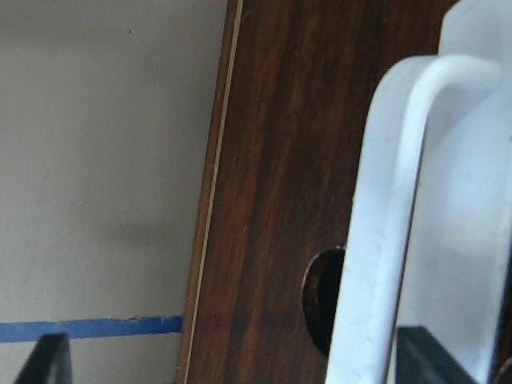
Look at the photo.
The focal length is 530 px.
What left/right and up/down correction puts the white handle seen at <484, 66> dead ahead of the jaws?
Answer:
Right 6.2 cm and up 8.1 cm
What's the range from the camera to the white handle seen at <484, 66>?
Answer:
About 13.3 cm
